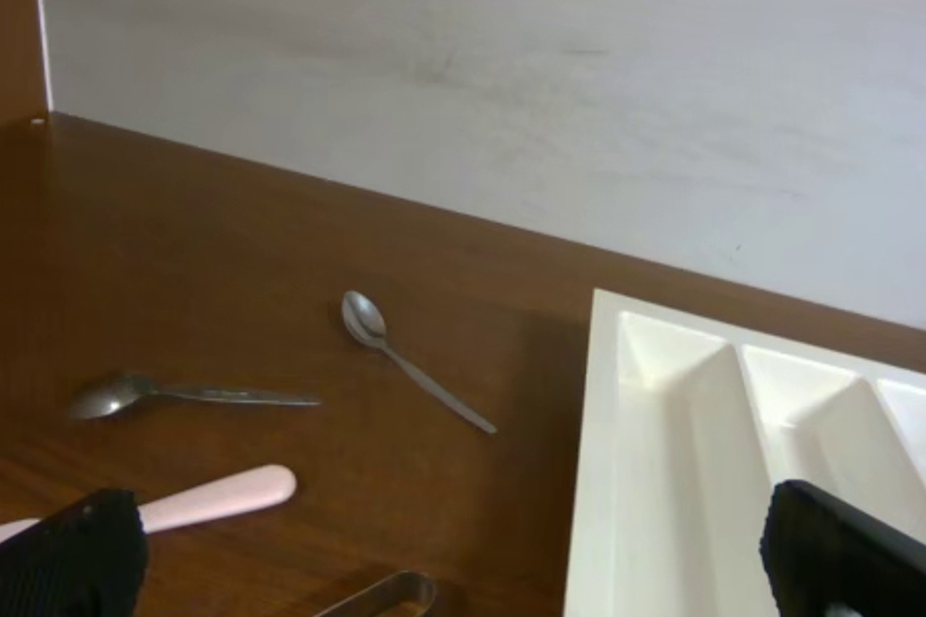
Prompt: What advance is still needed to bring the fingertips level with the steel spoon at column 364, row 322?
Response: Around 31.2 cm.

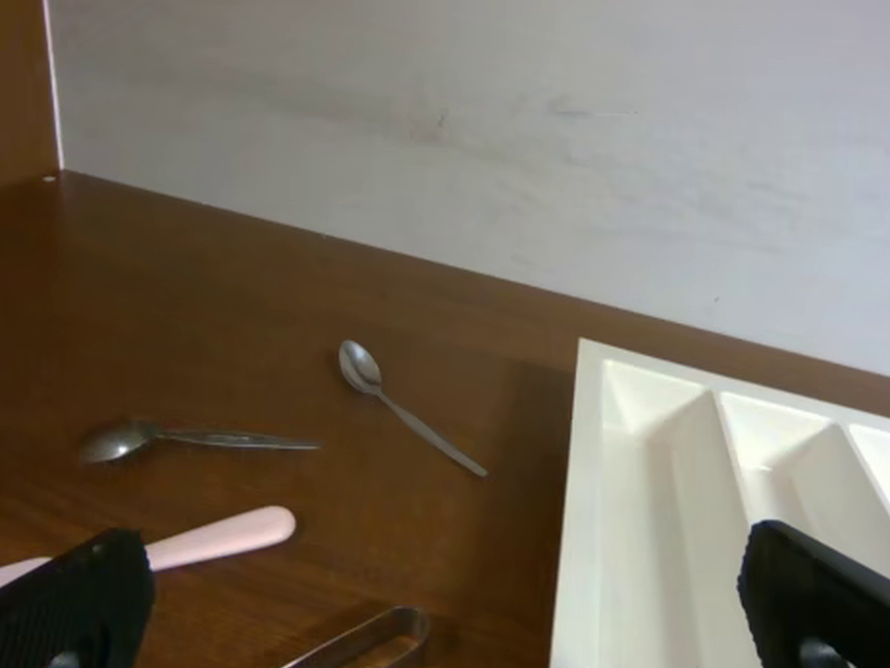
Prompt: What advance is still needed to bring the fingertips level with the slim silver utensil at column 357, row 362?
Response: Around 31.8 cm.

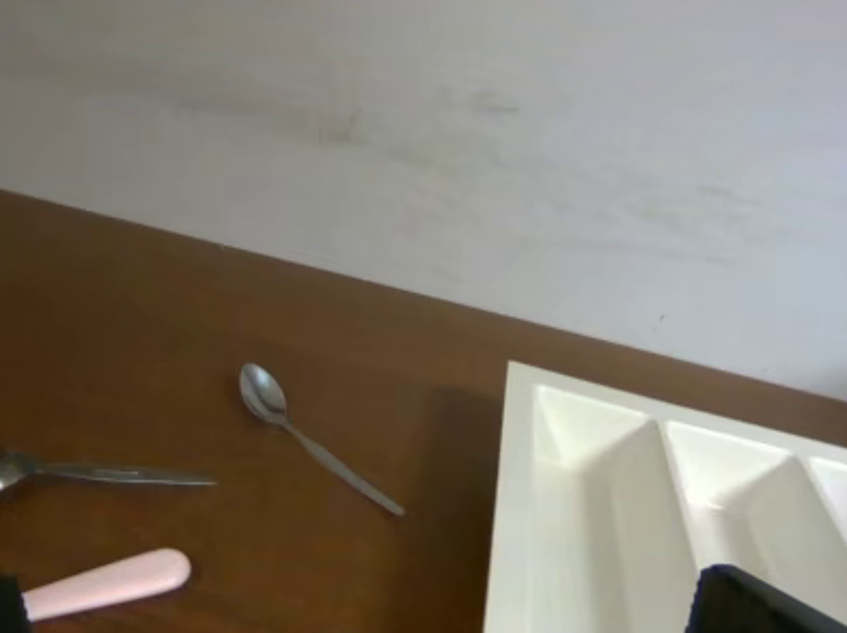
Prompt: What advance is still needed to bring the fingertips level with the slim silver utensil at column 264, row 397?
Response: Around 31.2 cm.

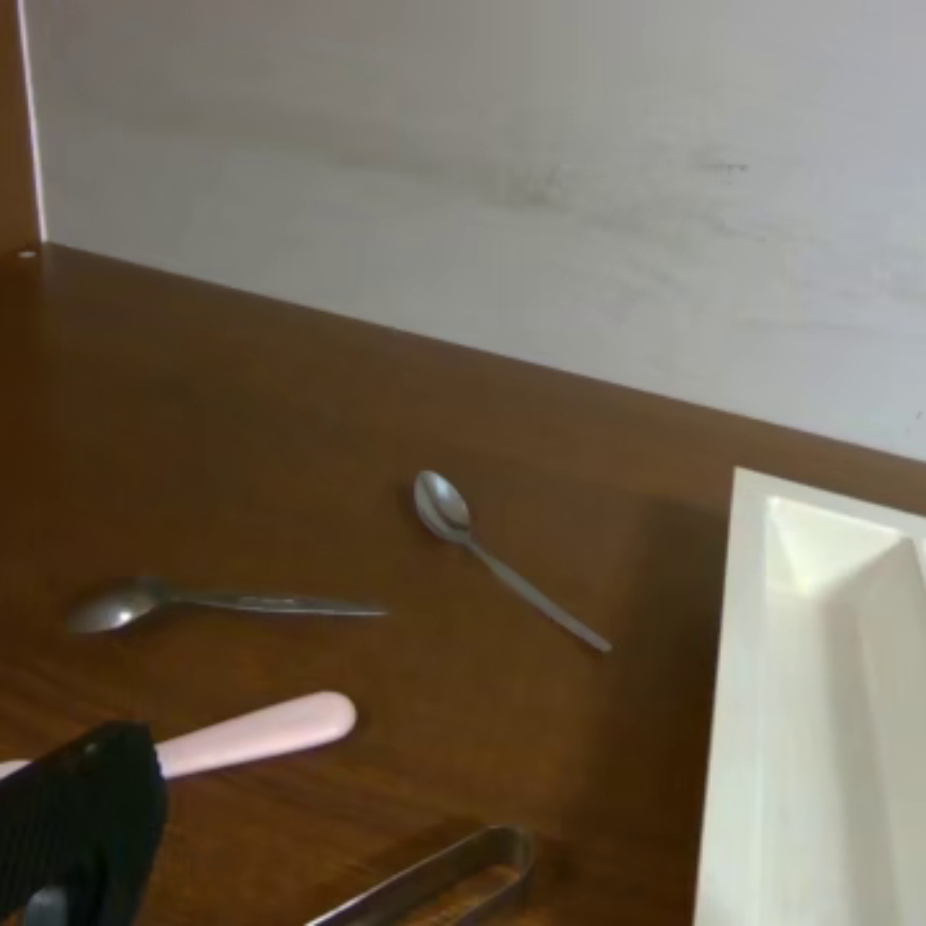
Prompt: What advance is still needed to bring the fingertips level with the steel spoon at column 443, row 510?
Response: Around 31.2 cm.

